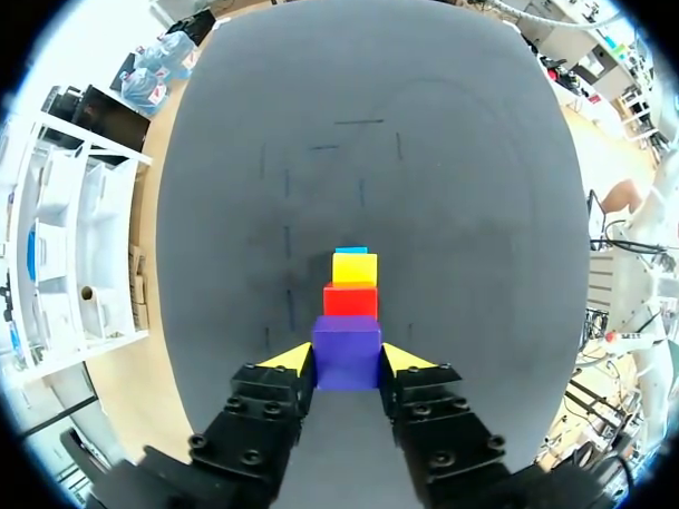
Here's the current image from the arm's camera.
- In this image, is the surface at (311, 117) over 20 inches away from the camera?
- Nope
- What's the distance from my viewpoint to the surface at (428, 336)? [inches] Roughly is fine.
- 9 inches
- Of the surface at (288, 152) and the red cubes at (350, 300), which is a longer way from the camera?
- The surface at (288, 152)
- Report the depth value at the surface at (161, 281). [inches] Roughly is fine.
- 11 inches
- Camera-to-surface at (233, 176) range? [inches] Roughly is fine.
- 10 inches
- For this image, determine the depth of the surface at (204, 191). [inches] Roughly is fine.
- 10 inches
